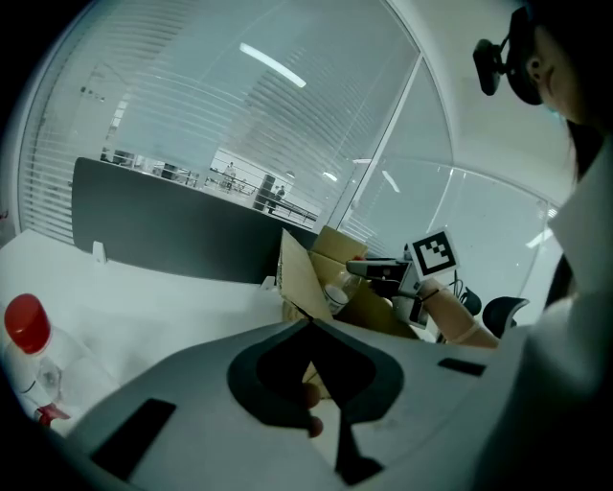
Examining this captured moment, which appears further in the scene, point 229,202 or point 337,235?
point 337,235

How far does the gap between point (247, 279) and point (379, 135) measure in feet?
2.60

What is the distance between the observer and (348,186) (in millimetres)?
570

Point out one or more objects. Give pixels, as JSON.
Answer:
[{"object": "box", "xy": [305, 279]}]

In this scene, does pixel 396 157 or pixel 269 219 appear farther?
pixel 396 157

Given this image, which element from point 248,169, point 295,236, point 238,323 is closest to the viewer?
point 238,323

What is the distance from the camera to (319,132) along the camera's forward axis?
41.0cm

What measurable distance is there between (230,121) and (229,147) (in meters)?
0.07

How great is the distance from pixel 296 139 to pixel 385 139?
1.354 feet

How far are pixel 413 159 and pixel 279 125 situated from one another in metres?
0.81

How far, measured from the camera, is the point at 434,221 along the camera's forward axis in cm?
127.2

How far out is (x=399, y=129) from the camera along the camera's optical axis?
1.766ft

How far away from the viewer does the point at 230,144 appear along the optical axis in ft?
1.05

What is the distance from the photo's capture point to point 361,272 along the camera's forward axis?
0.841 feet

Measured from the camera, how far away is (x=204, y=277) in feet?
1.24

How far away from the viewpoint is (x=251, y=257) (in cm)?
43.3

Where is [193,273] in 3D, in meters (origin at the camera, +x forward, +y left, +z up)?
(0.356, 0.337, -0.081)

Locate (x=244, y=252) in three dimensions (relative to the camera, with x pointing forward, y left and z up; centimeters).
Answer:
(41.5, 19.3, -2.0)
